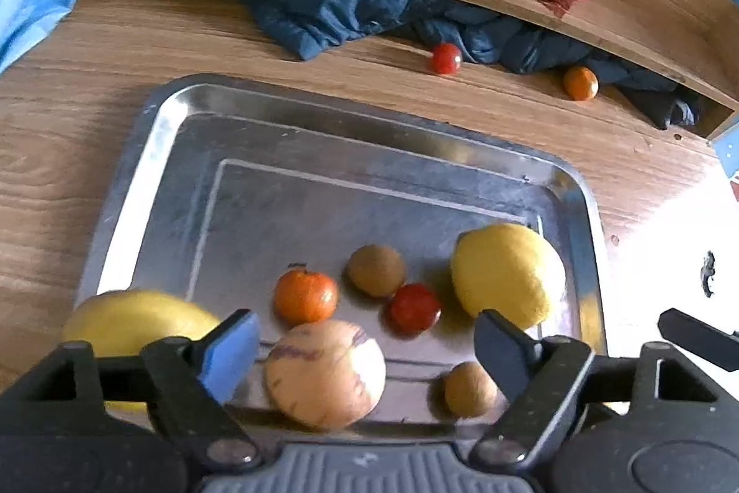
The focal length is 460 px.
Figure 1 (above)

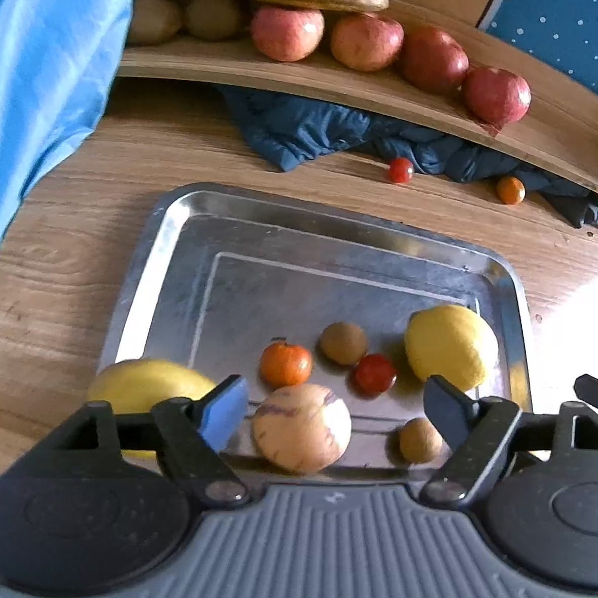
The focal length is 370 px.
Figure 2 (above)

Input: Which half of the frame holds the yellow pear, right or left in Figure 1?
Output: left
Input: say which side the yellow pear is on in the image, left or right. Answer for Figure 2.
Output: left
